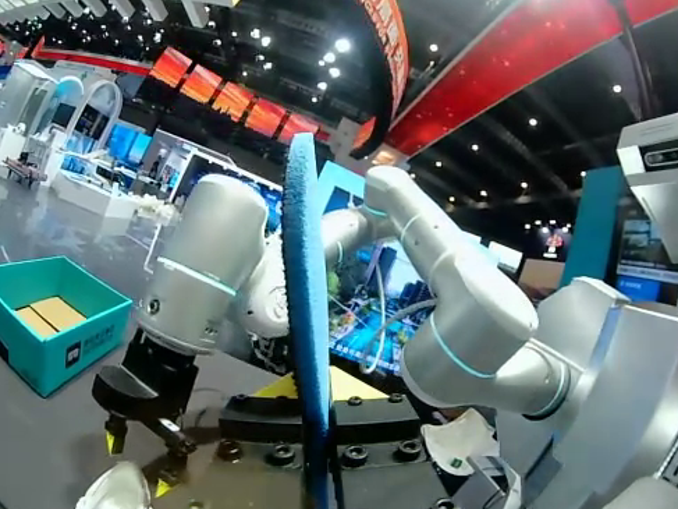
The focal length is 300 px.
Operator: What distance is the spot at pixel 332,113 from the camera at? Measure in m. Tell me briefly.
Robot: Estimated at 7.32 m.
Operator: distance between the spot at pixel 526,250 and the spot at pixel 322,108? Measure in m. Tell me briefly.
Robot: Roughly 6.87 m in a straight line.
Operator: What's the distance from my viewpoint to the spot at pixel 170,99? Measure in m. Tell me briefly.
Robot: About 6.02 m.
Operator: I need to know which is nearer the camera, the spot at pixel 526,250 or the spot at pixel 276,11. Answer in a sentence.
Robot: The spot at pixel 276,11 is closer.
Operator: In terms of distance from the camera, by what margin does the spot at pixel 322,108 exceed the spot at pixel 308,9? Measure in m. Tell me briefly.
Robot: 3.11 m.
